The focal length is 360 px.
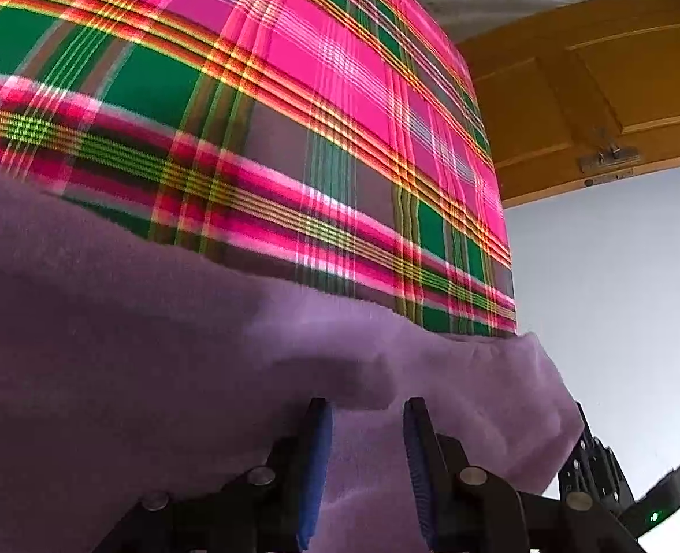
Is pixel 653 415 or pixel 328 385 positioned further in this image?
pixel 653 415

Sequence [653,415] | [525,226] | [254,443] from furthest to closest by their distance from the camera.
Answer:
1. [525,226]
2. [653,415]
3. [254,443]

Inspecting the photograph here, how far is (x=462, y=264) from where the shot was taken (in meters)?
0.286

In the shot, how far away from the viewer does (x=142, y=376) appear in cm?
8.5

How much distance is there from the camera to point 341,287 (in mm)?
170

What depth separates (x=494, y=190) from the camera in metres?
0.419

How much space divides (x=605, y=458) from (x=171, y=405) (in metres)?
0.379

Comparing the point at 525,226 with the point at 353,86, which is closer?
the point at 353,86

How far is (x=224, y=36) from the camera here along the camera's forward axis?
0.478 ft

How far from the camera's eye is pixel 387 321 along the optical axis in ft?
0.542

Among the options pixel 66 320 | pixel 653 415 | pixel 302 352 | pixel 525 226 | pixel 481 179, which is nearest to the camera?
pixel 66 320

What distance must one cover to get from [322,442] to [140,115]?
0.134m

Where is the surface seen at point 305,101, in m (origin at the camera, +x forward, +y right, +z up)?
(0.182, -0.021, 0.099)

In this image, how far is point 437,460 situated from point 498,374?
0.626 feet

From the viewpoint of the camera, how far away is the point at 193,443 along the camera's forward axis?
92mm

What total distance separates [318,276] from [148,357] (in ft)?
0.291

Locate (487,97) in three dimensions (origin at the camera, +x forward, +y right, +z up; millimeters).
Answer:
(1151, 544, 707)

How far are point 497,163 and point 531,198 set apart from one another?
0.581 ft

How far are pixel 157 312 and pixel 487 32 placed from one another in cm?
189.1

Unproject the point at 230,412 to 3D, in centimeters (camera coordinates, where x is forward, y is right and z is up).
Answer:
(10.2, -3.6, -4.2)

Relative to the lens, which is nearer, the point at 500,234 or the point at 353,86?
the point at 353,86

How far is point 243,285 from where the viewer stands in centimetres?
11.3

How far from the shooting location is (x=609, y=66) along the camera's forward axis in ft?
2.619
